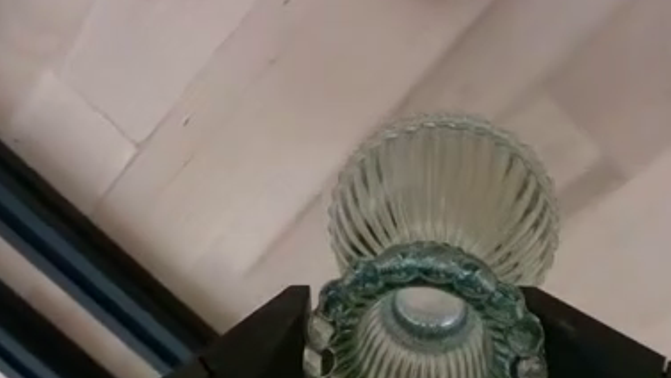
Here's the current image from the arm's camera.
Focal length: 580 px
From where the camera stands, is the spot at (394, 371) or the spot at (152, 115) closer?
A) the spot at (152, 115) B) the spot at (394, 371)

B) the spot at (394, 371)

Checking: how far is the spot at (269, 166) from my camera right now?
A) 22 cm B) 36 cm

A) 22 cm

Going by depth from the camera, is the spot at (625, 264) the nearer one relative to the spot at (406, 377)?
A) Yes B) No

B) No

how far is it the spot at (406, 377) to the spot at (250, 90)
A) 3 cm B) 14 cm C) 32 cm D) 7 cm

B) 14 cm

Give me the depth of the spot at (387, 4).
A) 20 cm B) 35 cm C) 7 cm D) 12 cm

A) 20 cm

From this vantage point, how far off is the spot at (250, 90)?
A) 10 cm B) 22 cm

B) 22 cm

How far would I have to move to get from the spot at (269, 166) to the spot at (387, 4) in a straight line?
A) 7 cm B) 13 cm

A) 7 cm

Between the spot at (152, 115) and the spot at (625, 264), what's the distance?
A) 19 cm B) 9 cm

A) 19 cm

